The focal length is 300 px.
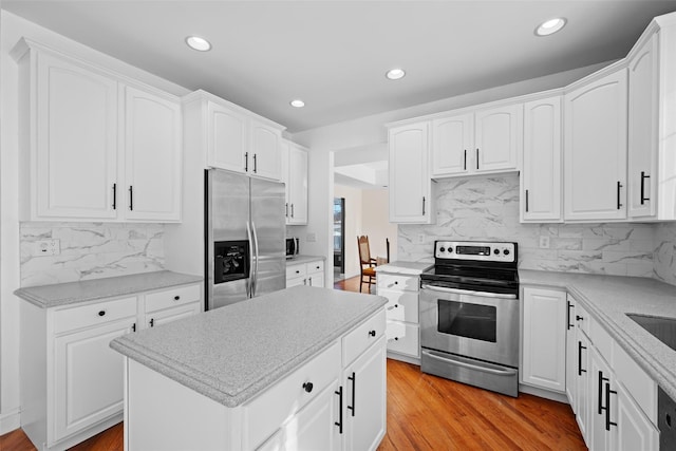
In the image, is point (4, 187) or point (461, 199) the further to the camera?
point (461, 199)

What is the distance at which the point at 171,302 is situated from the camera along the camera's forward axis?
7.37 feet

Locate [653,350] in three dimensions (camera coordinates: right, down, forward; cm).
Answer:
(109, 43, 104)

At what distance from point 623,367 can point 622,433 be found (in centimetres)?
27

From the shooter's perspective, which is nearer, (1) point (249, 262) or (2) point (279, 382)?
(2) point (279, 382)

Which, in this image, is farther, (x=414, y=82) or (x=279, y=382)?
(x=414, y=82)

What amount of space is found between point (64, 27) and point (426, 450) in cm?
360

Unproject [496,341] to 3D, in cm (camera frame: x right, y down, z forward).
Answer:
(127, 93, 241)

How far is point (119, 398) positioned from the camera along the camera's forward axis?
1.97m

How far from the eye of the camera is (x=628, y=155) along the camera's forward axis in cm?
201

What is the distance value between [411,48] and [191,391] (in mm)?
2505

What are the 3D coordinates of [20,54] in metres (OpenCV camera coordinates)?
(-1.96, -1.06, 1.86)

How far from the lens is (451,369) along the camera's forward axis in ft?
8.48

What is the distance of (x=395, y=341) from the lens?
2.95m

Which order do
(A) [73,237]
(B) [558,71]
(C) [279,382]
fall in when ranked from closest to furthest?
(C) [279,382] < (A) [73,237] < (B) [558,71]

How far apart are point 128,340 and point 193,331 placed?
0.21 meters

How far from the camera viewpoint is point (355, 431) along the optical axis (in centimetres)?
139

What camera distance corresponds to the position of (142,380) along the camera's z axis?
1.02 m

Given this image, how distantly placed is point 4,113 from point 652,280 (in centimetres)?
463

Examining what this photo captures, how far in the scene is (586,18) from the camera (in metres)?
1.95

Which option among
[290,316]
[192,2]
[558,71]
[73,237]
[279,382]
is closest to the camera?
[279,382]

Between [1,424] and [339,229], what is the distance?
6442 mm

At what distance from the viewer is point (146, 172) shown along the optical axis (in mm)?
2381
